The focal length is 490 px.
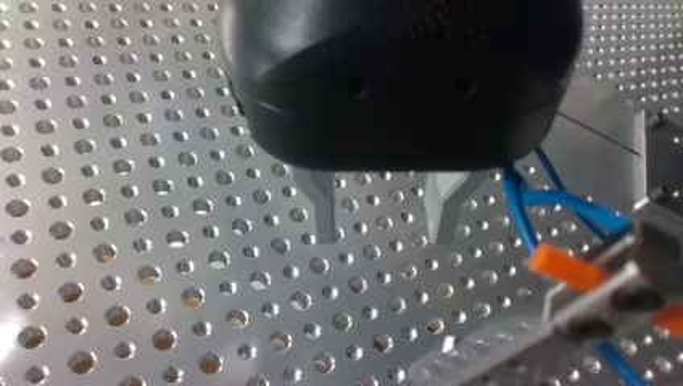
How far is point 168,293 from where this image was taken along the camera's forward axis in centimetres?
19.9

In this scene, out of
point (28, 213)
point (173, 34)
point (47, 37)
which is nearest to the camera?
point (28, 213)

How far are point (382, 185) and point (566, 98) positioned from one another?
18.4cm

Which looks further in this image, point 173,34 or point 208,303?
point 173,34

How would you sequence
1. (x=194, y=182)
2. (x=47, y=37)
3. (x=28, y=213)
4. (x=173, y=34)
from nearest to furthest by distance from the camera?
(x=28, y=213), (x=194, y=182), (x=47, y=37), (x=173, y=34)

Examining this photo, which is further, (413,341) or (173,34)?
(173,34)

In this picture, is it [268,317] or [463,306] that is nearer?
[268,317]

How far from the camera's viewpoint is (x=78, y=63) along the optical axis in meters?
0.250

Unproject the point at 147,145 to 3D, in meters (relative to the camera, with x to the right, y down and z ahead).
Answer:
(-0.097, -0.031, 0.238)

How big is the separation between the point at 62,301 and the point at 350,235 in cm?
12.4

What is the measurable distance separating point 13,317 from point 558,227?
0.266 meters

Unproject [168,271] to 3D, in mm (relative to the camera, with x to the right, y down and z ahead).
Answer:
(-74, 26, 204)

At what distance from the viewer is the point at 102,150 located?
0.226 meters

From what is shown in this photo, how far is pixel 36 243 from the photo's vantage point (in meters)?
0.195

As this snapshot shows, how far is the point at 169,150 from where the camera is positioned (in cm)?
23.7

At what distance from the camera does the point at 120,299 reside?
7.55 inches

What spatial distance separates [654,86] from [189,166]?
0.381 meters

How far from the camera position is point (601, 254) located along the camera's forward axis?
1.91 inches

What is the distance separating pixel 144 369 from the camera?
18.1cm

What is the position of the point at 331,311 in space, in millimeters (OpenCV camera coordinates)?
(-7, 45, 214)

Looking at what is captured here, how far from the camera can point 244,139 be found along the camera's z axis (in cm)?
25.4

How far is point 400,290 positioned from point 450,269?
1.24 inches

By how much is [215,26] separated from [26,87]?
10.8cm
